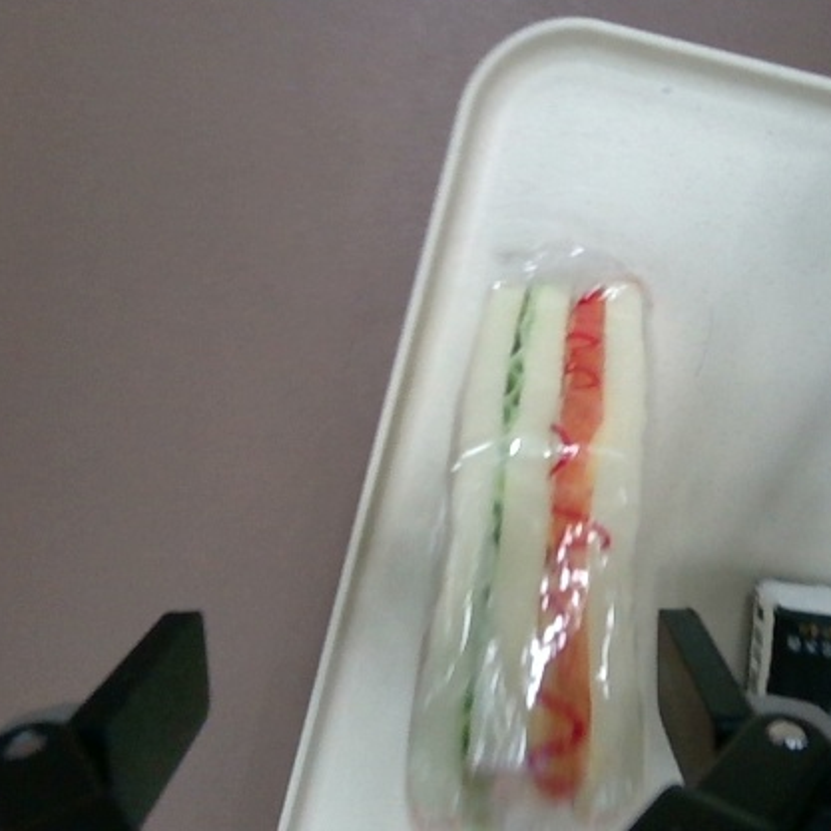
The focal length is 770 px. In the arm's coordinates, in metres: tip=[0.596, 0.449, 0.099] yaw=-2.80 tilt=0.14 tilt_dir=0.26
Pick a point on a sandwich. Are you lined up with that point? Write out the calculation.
Sandwich: at (549, 551)
Spot straight below the gripper: (468, 552)
Offset right in the picture ≈ 0.020 m
Offset up in the picture ≈ 0.002 m
Picture right, in the arm's axes = (cos(yaw), sin(yaw)) = (cos(-2.80), sin(-2.80)) = (-0.942, -0.335)
Picture up, in the arm's axes = (-sin(yaw), cos(yaw)) = (0.335, -0.942)
Move = offset right × picture right + offset up × picture up = 0.020 × (-0.942, -0.335) + 0.002 × (0.335, -0.942) = (-0.018, -0.009) m
New position = tip + move = (0.596, 0.449) + (-0.018, -0.009) = (0.578, 0.440) m
Length of the move = √((-0.018)² + (-0.009)²) = 0.02012 m
Lined up (within 0.02 m)? 0.02012 ≥ 0.02, so no
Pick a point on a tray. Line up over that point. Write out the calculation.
Tray: at (798, 274)
Spot straight below the gripper: (468, 552)
Offset right in the picture ≈ 0.092 m
Offset up in the picture ≈ 0.066 m
Picture right, in the arm's axes = (cos(yaw), sin(yaw)) = (cos(-2.80), sin(-2.80)) = (-0.942, -0.335)
Picture up, in the arm's axes = (-sin(yaw), cos(yaw)) = (0.335, -0.942)
Move = offset right × picture right + offset up × picture up = 0.092 × (-0.942, -0.335) + 0.066 × (0.335, -0.942) = (-0.065, -0.093) m
New position = tip + move = (0.596, 0.449) + (-0.065, -0.093) = (0.531, 0.356) m
Length of the move = √((-0.065)² + (-0.093)²) = 0.113 m
Lined up already (within 0.02 m)? 0.113 ≥ 0.02, so no
